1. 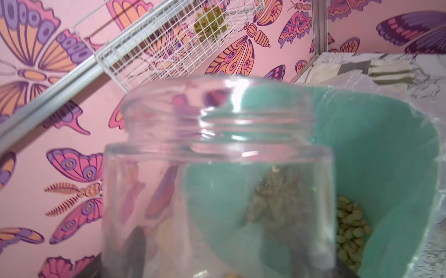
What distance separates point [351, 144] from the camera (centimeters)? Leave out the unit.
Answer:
23.6
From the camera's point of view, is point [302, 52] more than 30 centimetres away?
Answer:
Yes.
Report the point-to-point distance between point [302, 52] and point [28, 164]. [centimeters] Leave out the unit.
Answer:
86.2
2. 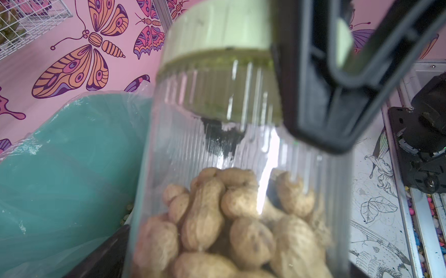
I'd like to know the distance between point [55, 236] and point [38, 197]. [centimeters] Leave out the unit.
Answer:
5.3
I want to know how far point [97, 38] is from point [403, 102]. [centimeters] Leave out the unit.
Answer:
85.5
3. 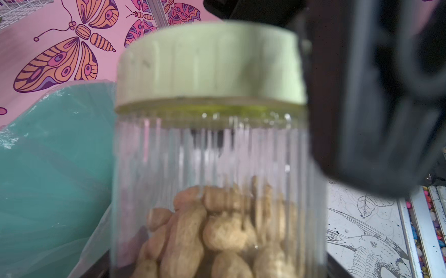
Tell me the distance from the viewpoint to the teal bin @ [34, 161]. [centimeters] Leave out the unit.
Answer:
21.2
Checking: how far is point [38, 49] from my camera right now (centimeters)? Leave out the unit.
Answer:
37.3
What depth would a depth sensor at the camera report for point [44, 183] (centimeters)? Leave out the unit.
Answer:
22.3
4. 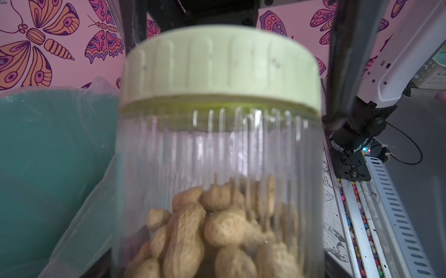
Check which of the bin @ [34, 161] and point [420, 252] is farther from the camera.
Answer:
point [420, 252]
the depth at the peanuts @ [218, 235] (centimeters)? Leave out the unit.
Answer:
5.3
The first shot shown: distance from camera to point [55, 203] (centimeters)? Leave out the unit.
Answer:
37.2
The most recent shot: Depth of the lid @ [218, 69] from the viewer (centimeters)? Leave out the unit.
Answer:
4.2
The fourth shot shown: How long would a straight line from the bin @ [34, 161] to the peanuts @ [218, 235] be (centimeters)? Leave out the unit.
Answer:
32.3
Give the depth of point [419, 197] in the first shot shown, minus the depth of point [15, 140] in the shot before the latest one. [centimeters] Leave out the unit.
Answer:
-7.2
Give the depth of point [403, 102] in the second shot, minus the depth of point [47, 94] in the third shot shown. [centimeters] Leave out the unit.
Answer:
25.9
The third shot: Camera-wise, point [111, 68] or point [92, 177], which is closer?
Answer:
point [92, 177]
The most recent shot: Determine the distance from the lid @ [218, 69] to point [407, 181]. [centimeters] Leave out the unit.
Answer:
57.4
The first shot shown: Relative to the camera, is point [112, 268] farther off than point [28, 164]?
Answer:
No.
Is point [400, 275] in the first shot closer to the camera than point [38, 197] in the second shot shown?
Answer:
Yes.
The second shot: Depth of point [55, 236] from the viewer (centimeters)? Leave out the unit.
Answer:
21.9
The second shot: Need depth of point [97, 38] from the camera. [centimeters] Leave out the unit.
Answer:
47.0
